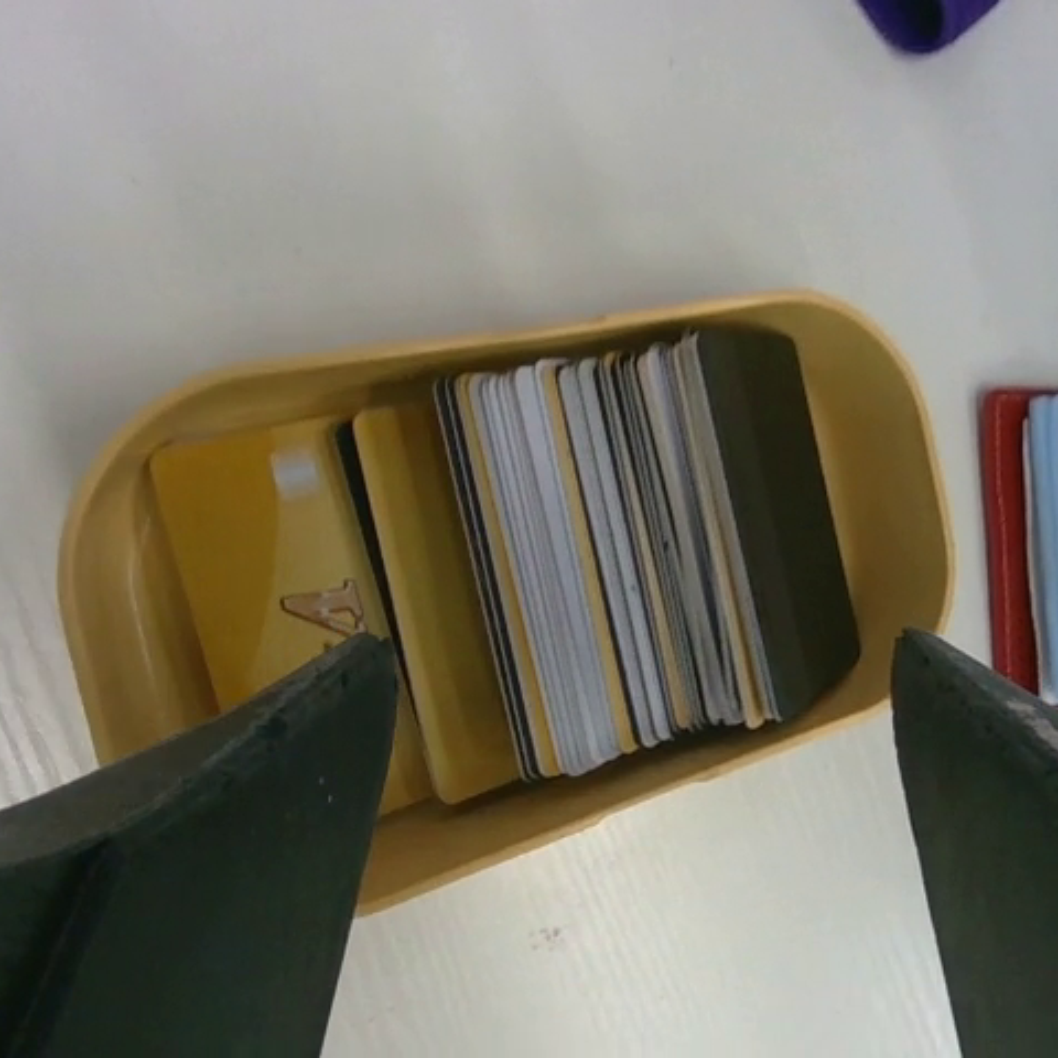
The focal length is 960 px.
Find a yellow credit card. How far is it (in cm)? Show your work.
Pixel: (250, 486)
Endpoints: (183, 581), (360, 532)
Apparent span = sqrt((360 - 183)^2 + (581 - 532)^2) = 184 px
True span ≈ 3.6 cm
Distance = focal length * true span / apparent span = 960 * 3.6 / 184 = 18.8 cm
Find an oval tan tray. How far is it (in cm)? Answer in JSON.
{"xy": [133, 649], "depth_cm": 17.9}
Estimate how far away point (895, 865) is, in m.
0.28
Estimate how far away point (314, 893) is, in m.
0.11
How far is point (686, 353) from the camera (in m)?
0.20
